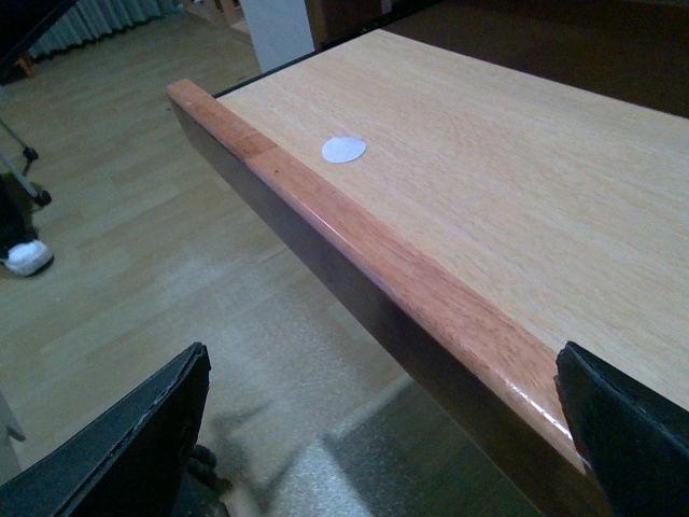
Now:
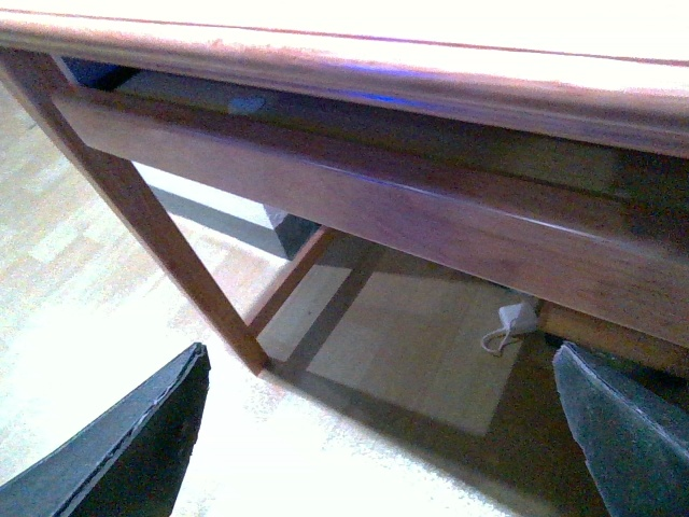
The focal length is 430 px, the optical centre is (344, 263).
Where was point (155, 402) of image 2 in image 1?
on the gripper
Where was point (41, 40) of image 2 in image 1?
out of view
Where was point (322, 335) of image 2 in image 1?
hidden
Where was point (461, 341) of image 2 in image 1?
hidden
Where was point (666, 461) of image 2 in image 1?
on the gripper
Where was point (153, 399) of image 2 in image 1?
on the gripper
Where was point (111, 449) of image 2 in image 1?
on the gripper
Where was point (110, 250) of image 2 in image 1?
hidden
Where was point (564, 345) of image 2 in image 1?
on the gripper
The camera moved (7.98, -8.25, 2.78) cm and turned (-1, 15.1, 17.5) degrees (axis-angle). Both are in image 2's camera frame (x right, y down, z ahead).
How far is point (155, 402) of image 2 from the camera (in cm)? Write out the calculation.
Same point in image 1: it moves with the camera, so can't triangulate
Estimated depth ≈ 7.7 cm
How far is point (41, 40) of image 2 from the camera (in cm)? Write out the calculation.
Same point in image 1: out of view, so can't triangulate
Estimated depth ≈ 24.5 cm
